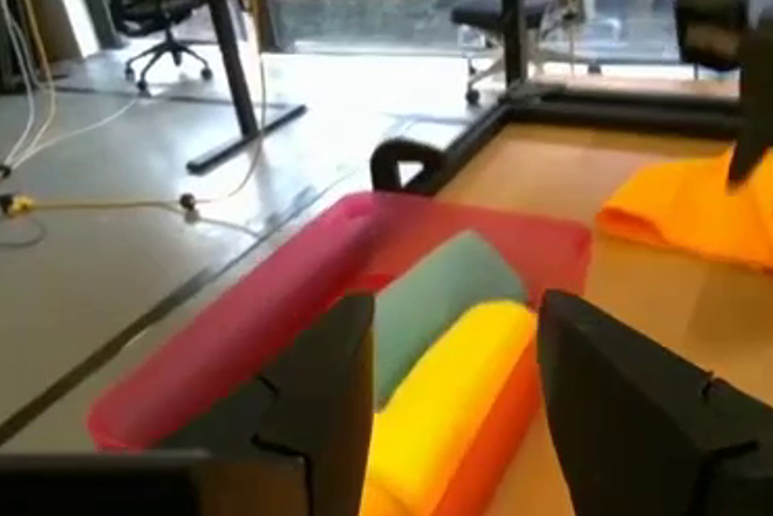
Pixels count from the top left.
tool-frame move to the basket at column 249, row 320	Left 11 centimeters / down 16 centimeters / forward 28 centimeters.
